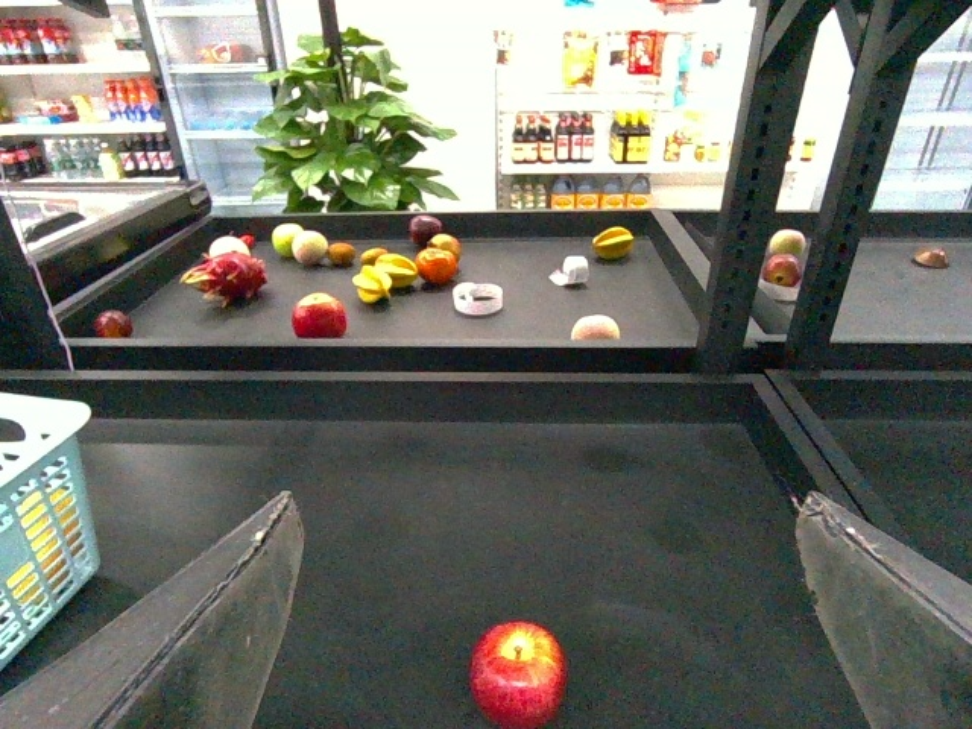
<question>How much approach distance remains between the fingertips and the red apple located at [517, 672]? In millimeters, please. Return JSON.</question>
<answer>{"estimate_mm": 206}</answer>
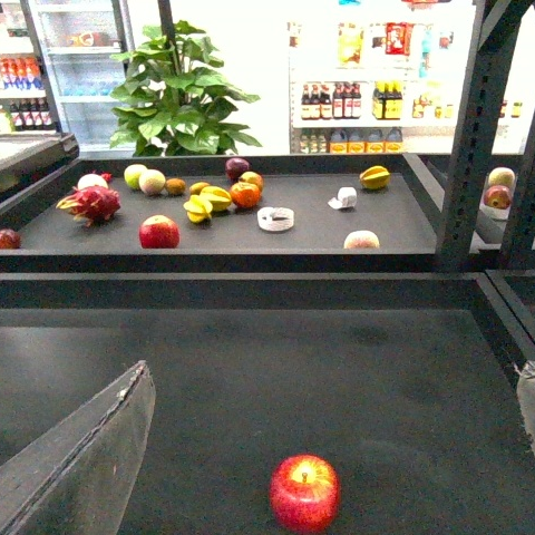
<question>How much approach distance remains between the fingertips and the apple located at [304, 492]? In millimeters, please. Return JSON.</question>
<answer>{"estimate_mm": 208}</answer>
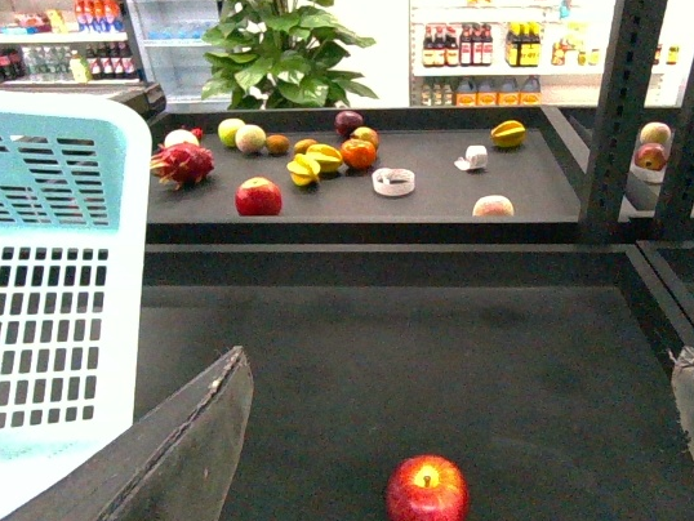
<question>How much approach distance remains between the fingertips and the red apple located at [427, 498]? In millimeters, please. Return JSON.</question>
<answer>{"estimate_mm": 207}</answer>
